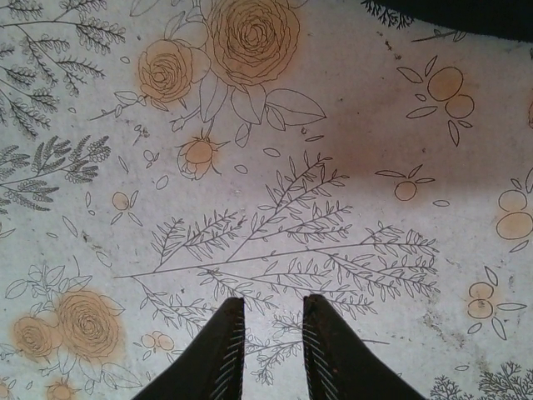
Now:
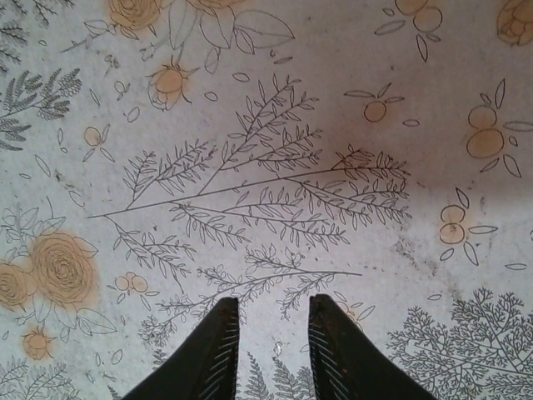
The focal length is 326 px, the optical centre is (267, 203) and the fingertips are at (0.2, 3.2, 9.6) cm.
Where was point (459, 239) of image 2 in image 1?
[487, 314]
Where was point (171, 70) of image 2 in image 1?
[201, 142]
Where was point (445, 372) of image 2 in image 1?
out of view
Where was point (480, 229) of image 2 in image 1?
[509, 306]
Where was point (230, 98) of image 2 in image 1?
[260, 172]
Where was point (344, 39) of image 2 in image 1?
[376, 121]
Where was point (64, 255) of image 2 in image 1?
[90, 312]
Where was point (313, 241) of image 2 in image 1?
[341, 310]
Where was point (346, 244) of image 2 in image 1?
[373, 314]
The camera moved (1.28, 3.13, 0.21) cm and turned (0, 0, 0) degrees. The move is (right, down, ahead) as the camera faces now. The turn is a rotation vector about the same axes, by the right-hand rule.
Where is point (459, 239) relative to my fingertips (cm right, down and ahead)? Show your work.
Same point in image 1: (487, 314)
Lens distortion: small
Corrected for the turn = (487, 314) rotated by (0, 0, 0) degrees = (487, 314)
Disparity in y = 314 − 239 = 75 px
Pixels from centre = 314 − 203 = 111 px
Depth = (focal length × move down − pixels from centre × move ahead) / disparity = (326 × 3.13 − 111 × 0.21) / 75 = (1020.38 − 23.31) / 75 = 997.07 / 75 = 13.3 cm
Right of the camera = (x − centre x) × depth / focal length = (459 − 267) × 13.3 / 326 = 7.8 cm
Down from the camera = (y − centre y) × depth / focal length = (239 − 203) × 13.3 / 326 = 1.5 cm
Offset = (right, down, depth) − fingertips = (7.8, 1.5, 13.3) − (0.2, 3.2, 9.6) = (7.6, -1.7, 3.7) cm
Is that point where the fingertips would close? no
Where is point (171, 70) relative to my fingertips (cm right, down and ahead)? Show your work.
Same point in image 1: (201, 142)
Lens distortion: small
Corrected for the turn = (201, 142) rotated by (0, 0, 0) degrees = (201, 142)
Disparity in y = 142 − 70 = 72 px
Pixels from centre = 142 − 203 = -61 px
Depth = (focal length × move down − pixels from centre × move ahead) / disparity = (326 × 3.13 − (-61) × 0.21) / 72 = (1020.38 − (-12.81)) / 72 = 1033.19 / 72 = 14.3 cm
Right of the camera = (x − centre x) × depth / focal length = (171 − 267) × 14.3 / 326 = -4.2 cm
Down from the camera = (y − centre y) × depth / focal length = (70 − 203) × 14.3 / 326 = -5.8 cm
Offset = (right, down, depth) − fingertips = (-4.2, -5.8, 14.3) − (0.2, 3.2, 9.6) = (-4.4, -9.0, 4.7) cm
Is that point where the fingertips would close? no
